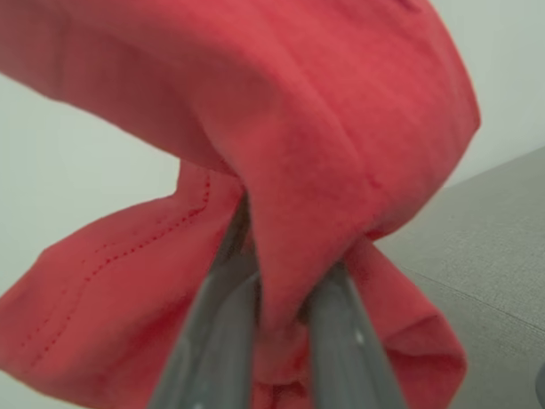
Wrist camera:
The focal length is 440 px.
Query: How far into the scene is the surface at (263, 1), counting from the camera?
A. 8 centimeters
B. 16 centimeters
Result: A
Query: Which one's nearer, the surface at (498, 213) or the surface at (350, 108)?
A. the surface at (350, 108)
B. the surface at (498, 213)
Result: A
Query: Please compute the straight-line distance between the surface at (263, 1) and the surface at (498, 213).
A. 14 centimeters
B. 66 centimeters
C. 31 centimeters
Result: B
Query: Next: the surface at (261, 140) or the surface at (124, 181), which is closer to the camera?
A. the surface at (261, 140)
B. the surface at (124, 181)
Result: A
Query: the depth at the surface at (464, 223)?
A. 95 centimeters
B. 64 centimeters
Result: B
Query: Estimate the distance that separates the surface at (261, 140) and the surface at (464, 223).
A. 245 centimeters
B. 124 centimeters
C. 32 centimeters
D. 63 centimeters
Result: D
